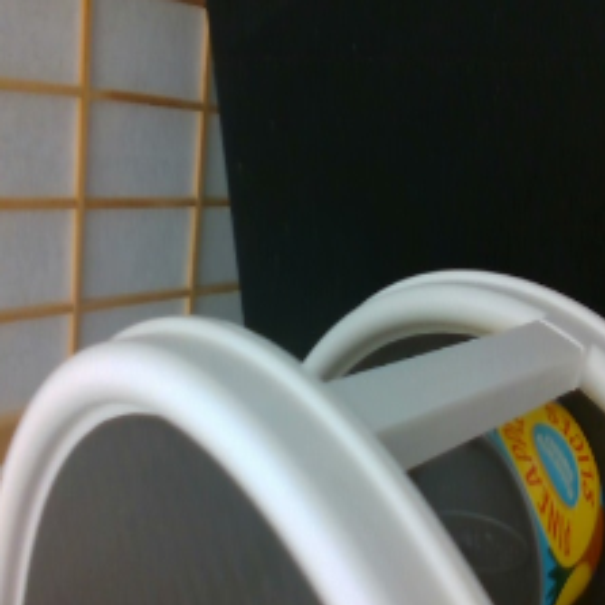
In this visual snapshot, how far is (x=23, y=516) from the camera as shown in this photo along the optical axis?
26.9 cm

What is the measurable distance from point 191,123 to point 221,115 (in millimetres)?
227

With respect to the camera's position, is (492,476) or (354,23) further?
(354,23)

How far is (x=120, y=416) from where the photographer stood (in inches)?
8.46

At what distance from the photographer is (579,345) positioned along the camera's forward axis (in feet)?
0.829

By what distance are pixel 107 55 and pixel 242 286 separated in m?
0.241

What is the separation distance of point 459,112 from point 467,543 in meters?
0.134

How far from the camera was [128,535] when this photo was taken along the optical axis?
217 mm

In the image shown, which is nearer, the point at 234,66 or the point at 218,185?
the point at 234,66

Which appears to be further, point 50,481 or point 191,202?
point 191,202

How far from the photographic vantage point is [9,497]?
0.268 meters

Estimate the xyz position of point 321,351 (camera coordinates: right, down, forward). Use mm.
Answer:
(10, 17, 348)

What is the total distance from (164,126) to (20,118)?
0.128m

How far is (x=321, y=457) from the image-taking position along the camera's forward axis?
0.490ft

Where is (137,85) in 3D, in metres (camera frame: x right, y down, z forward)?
(-0.149, -0.130, 0.605)

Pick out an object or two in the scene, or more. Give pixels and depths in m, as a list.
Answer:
- white strut (446, 386): 0.199 m
- yellow-labelled can (557, 467): 0.250 m

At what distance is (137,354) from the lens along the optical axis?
0.198 meters

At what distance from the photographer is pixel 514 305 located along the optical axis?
0.895 feet
